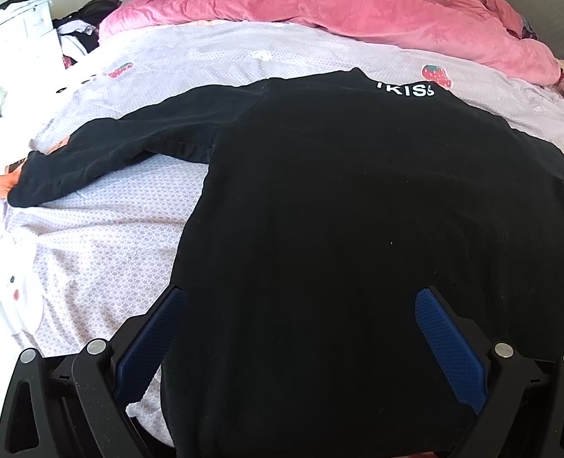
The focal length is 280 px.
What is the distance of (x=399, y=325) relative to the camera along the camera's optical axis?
154 millimetres

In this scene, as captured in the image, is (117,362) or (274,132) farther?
(274,132)

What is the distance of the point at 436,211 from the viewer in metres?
0.208

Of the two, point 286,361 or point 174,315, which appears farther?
point 286,361

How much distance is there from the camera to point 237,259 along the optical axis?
0.575 ft

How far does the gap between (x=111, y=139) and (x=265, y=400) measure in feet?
0.970

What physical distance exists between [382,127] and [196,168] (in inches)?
7.75

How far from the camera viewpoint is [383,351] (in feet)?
0.480

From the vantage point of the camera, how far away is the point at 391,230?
194mm

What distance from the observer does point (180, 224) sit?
20.4cm

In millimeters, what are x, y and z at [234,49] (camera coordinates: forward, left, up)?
(422, 89, 315)

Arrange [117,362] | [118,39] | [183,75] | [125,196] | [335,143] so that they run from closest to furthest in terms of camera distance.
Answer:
[117,362], [125,196], [335,143], [183,75], [118,39]

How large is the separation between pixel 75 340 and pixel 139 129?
22.7cm

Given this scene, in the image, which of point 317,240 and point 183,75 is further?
point 183,75

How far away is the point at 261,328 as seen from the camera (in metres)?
0.154

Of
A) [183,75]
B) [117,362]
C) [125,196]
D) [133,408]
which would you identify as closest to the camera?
[117,362]

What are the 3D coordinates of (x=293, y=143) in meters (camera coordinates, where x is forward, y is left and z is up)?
(0.245, -0.010, 0.076)

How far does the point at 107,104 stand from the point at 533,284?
1.800 ft

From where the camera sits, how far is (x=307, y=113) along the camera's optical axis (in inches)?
11.12

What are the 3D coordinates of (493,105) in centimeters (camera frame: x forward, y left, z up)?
(35.0, -36.5, 21.0)

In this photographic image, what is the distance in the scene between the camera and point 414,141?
0.867 feet

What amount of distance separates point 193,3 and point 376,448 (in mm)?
977

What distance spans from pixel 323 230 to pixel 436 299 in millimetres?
106
